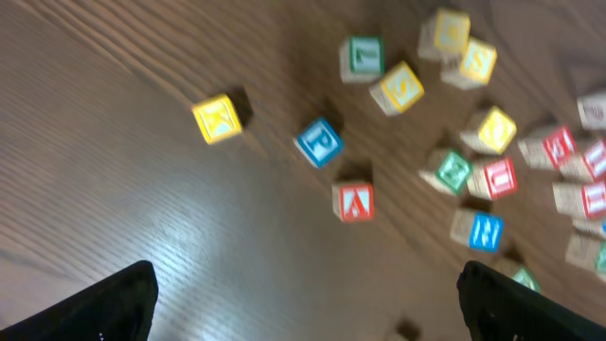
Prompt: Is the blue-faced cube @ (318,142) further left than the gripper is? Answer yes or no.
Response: no

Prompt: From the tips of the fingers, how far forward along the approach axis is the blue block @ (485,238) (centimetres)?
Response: The blue block @ (485,238): 15.9 centimetres.

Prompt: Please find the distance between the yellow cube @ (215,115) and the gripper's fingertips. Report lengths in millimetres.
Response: I estimate 183 millimetres.

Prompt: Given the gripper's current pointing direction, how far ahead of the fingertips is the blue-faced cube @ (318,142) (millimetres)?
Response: Roughly 171 millimetres.

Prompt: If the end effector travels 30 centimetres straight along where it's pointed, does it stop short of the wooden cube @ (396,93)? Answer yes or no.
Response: no

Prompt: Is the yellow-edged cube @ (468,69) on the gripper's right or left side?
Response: Should be right.

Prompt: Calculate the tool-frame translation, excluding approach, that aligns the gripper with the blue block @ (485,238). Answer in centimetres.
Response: Go 16.9 centimetres right and 11.0 centimetres down.

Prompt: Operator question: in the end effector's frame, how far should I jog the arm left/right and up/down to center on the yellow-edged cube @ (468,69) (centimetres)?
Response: It's 14.4 centimetres right and 3.4 centimetres up.

